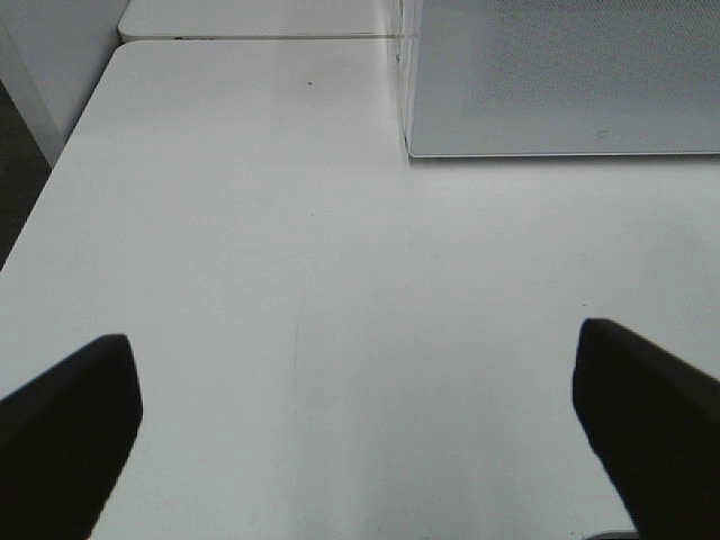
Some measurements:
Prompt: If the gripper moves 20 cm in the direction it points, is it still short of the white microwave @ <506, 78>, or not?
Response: Yes

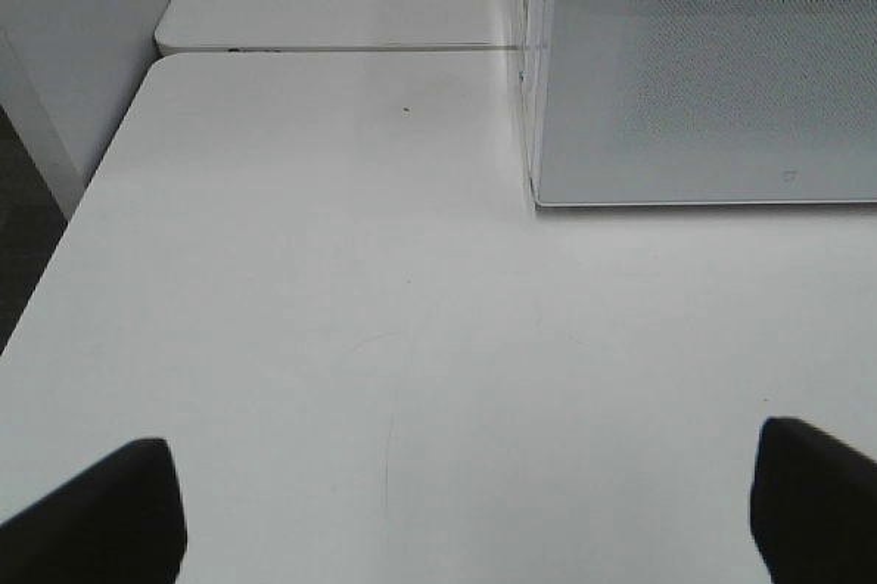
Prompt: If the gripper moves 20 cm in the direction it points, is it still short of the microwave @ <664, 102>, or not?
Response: Yes

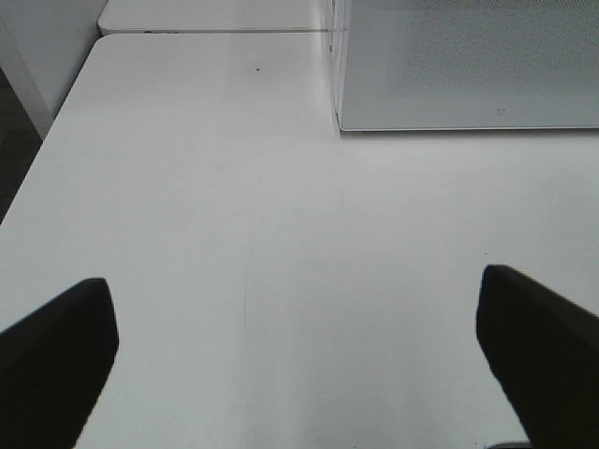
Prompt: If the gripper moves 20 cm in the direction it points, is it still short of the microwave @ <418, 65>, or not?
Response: Yes

